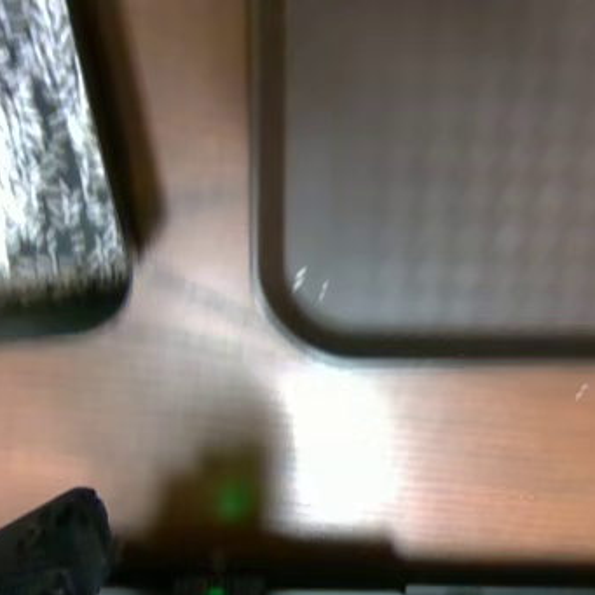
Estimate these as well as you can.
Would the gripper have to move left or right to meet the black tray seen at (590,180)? right
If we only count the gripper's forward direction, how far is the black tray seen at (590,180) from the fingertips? 192 millimetres
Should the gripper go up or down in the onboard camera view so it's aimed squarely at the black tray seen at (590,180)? up
